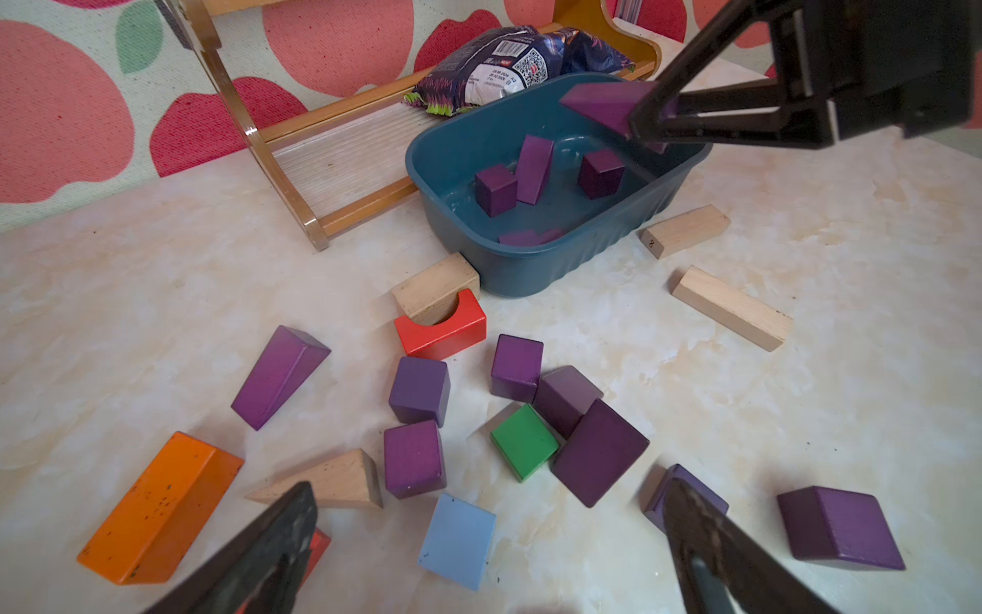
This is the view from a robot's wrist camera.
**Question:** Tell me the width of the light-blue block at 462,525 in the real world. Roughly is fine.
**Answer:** 0.03 m

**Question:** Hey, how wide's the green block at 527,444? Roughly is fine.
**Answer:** 0.03 m

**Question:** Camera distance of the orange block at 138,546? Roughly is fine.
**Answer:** 0.16 m

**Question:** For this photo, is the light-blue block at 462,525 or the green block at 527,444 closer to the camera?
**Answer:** the light-blue block

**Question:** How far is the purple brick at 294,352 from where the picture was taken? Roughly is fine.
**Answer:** 0.23 m

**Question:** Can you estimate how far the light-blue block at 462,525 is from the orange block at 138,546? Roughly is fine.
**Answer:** 0.15 m

